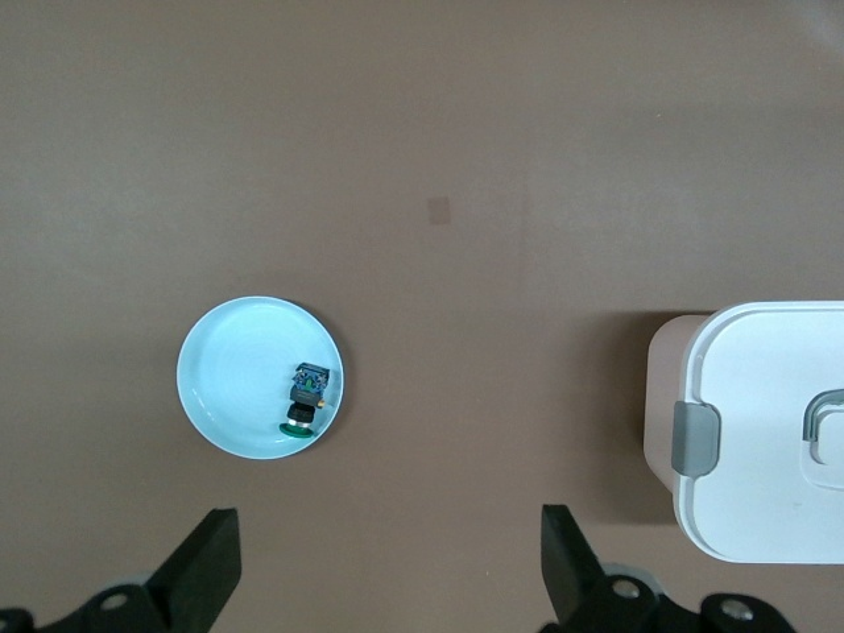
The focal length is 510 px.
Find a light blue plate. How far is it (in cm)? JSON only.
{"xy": [231, 376], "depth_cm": 57.7}
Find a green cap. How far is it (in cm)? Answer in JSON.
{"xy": [306, 396], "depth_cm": 55.5}
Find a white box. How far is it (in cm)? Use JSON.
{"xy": [778, 435], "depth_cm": 43.0}
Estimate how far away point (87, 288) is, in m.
0.569
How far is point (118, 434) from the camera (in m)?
0.586
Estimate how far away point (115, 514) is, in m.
0.595
